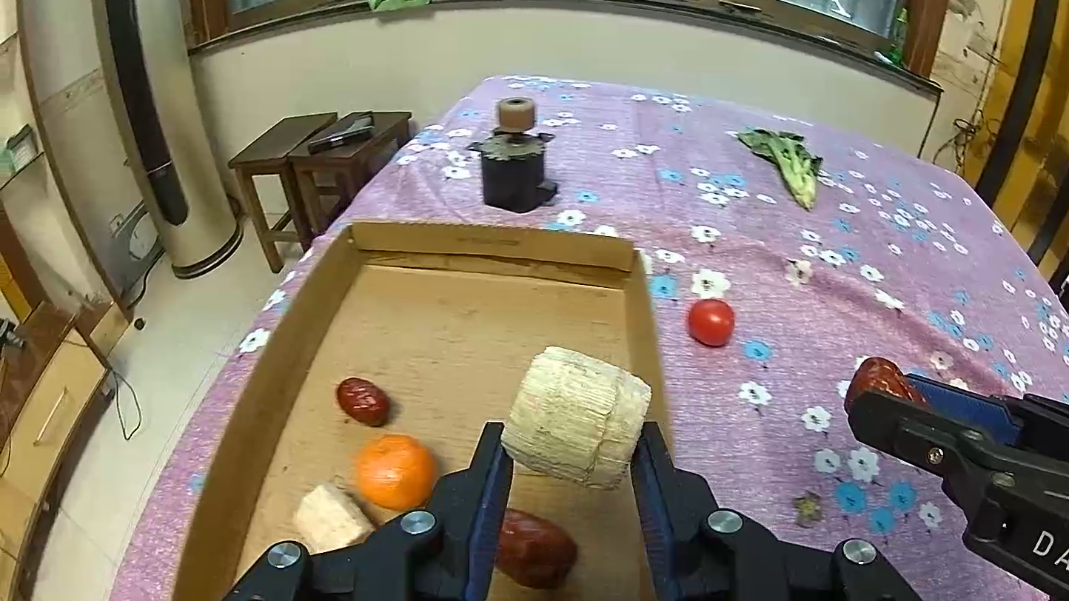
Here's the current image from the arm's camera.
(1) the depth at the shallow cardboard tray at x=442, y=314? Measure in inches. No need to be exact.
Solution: 11 inches.
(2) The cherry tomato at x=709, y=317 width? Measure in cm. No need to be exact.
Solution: 3 centimeters.
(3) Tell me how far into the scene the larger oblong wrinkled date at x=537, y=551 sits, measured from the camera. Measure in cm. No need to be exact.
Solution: 16 centimeters.
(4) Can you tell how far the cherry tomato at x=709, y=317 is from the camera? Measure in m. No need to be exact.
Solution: 0.28 meters.
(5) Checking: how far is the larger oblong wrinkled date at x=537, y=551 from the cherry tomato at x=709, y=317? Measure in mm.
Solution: 178 millimeters.
